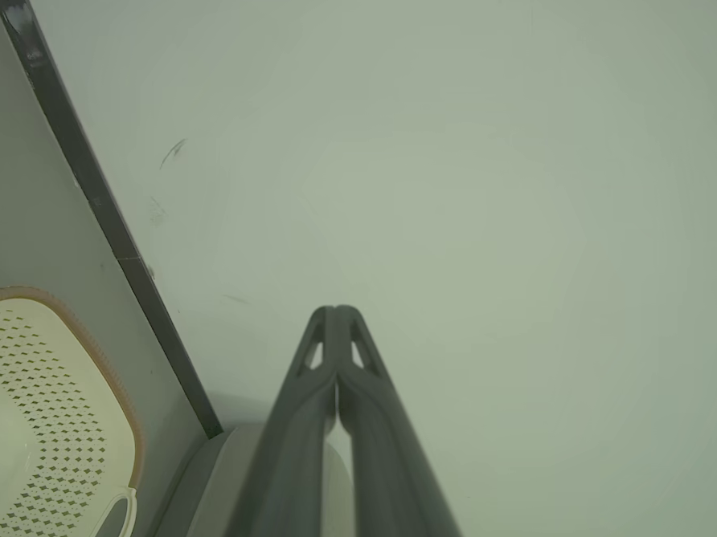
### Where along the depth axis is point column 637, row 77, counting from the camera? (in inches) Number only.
16.8

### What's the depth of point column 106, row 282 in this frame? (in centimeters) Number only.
58.8

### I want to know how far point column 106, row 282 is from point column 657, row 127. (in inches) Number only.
30.6

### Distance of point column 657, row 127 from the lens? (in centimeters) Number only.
45.1

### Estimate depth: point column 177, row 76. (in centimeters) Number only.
47.3

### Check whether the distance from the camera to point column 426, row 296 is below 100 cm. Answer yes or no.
yes

